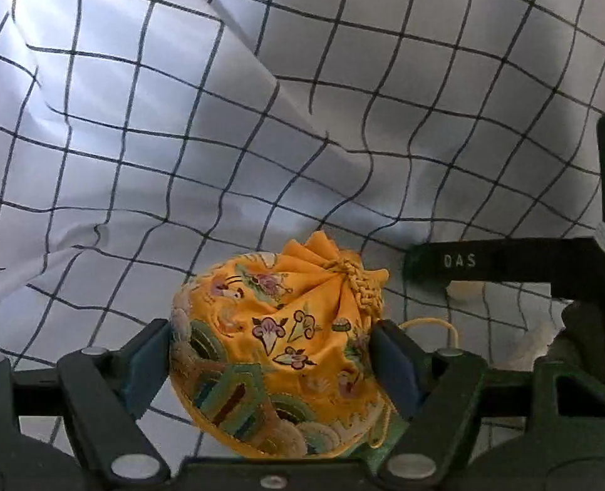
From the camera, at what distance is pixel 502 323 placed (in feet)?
1.030

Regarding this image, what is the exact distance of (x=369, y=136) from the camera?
255mm

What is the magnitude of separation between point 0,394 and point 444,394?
84mm

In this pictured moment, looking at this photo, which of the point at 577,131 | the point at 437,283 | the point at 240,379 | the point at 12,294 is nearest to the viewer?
the point at 240,379

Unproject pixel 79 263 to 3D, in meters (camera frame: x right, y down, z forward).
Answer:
(-0.122, 0.011, 0.236)

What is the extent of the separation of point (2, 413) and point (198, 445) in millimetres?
157

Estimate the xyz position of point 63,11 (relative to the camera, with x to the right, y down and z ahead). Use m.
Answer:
(-0.109, -0.107, 0.174)

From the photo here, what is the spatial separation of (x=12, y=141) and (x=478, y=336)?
315 millimetres

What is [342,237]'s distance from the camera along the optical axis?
0.989 feet

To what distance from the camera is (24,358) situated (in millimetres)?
194

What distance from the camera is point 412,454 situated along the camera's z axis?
6.5 centimetres

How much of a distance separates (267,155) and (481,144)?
128 millimetres

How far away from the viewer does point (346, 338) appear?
126mm

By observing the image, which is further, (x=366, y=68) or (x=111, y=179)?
(x=111, y=179)

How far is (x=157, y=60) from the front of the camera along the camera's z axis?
0.200 meters

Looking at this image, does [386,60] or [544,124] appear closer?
[386,60]

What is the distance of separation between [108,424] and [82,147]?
0.703 feet

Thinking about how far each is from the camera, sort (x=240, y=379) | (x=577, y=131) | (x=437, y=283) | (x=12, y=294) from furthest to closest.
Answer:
(x=437, y=283) > (x=577, y=131) > (x=12, y=294) > (x=240, y=379)

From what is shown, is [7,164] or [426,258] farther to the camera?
[426,258]

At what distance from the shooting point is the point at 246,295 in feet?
0.423

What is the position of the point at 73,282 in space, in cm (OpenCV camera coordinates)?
(-12.2, 2.1, 22.8)

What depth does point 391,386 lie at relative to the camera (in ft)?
0.383

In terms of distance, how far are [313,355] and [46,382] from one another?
6.7 cm
